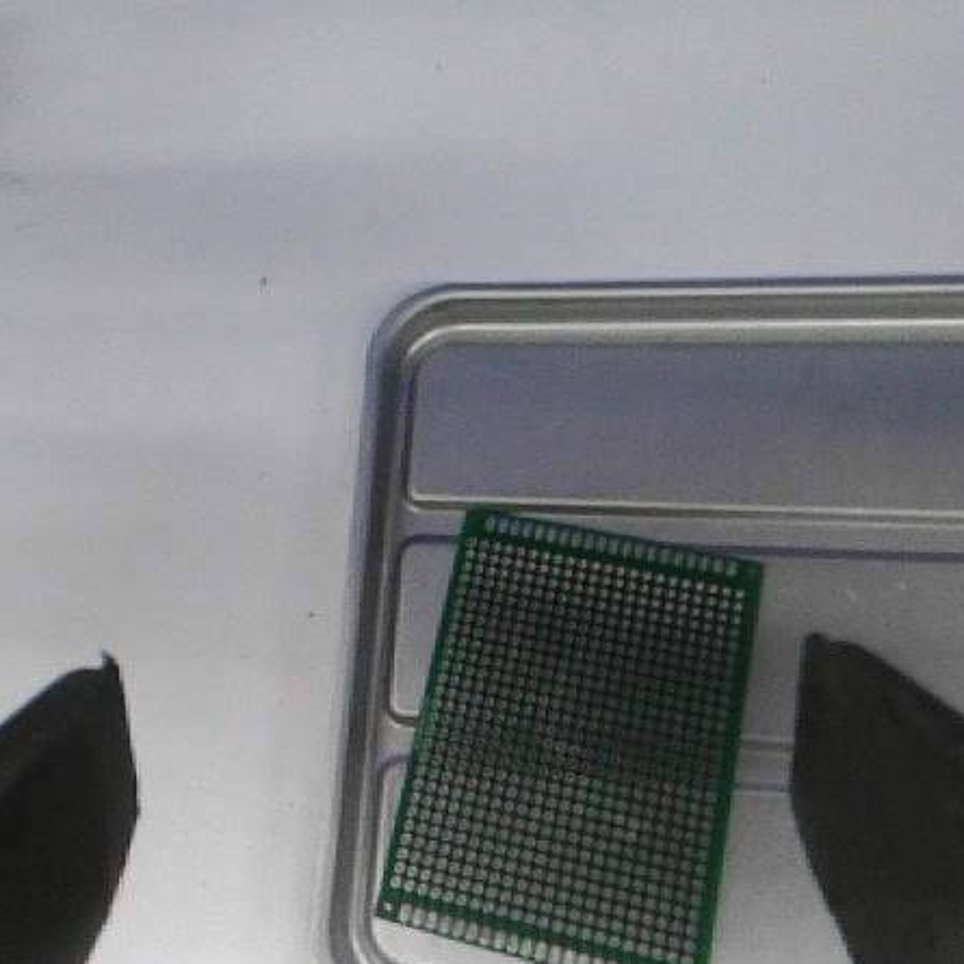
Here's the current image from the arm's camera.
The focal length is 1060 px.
The approach-axis offset between the TCP and the grey tray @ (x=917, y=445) is one hundred four millimetres.
Relative to my fingers, the grey tray is on my right.
